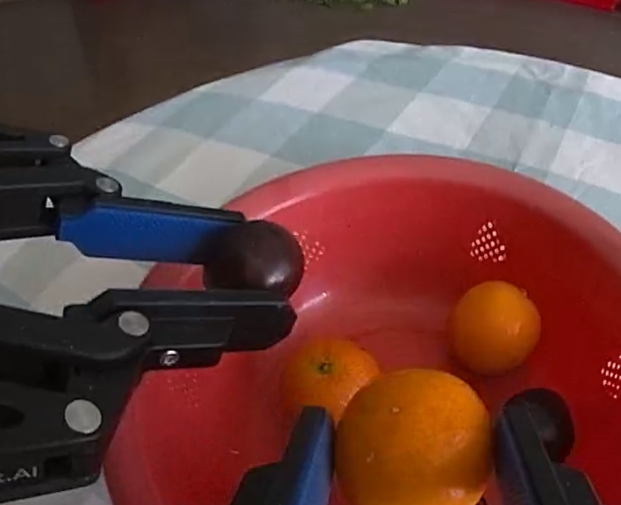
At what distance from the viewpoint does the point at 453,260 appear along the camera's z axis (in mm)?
215

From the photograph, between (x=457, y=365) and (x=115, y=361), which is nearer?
(x=115, y=361)

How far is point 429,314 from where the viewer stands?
0.714ft

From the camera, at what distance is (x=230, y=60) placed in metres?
1.557

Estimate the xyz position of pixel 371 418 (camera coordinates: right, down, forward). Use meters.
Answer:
(0.012, 0.033, 0.105)

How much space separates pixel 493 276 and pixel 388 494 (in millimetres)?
128

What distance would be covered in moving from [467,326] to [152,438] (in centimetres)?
11.7

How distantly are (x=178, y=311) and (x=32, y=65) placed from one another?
232.2 centimetres

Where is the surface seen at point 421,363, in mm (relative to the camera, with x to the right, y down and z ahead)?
(43, 43, 204)

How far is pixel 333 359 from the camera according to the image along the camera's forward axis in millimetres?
184

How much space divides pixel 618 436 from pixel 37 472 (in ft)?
0.531

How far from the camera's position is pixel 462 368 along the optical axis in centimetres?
20.0

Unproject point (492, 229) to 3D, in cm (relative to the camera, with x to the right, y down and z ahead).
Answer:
(7.1, -1.0, 20.4)

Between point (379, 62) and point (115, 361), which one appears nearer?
point (115, 361)

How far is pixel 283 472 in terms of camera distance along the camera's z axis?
0.089 m

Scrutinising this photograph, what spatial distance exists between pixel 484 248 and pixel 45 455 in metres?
0.176

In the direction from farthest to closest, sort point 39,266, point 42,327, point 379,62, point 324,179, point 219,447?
1. point 379,62
2. point 39,266
3. point 324,179
4. point 219,447
5. point 42,327

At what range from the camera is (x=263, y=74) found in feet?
1.353

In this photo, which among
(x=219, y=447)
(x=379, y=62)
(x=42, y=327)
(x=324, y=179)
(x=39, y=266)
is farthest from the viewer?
(x=379, y=62)

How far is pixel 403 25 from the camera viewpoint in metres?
1.551

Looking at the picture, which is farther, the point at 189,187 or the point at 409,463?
the point at 189,187

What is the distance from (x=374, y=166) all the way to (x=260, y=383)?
3.84 inches

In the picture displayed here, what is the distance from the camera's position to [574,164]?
28.2 centimetres
